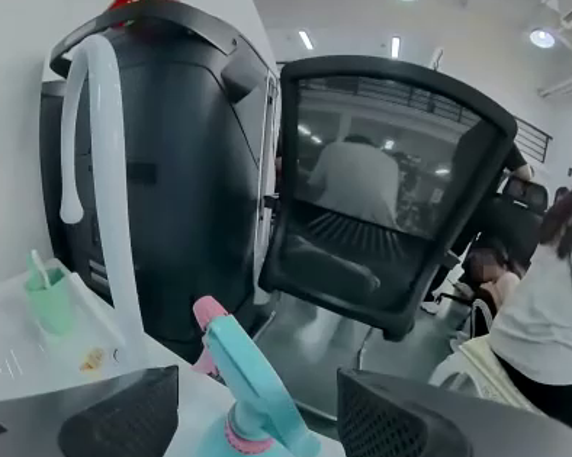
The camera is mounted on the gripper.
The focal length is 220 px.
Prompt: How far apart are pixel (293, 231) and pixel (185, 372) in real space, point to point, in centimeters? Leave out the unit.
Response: 47.5

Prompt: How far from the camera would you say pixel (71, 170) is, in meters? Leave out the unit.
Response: 0.186

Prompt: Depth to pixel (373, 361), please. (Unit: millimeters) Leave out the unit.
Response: 973

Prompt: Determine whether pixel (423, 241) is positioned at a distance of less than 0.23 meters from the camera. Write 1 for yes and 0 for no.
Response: 0

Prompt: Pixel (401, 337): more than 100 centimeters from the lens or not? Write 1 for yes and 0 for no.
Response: 0

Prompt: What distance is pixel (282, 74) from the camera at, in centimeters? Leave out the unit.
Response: 43.4

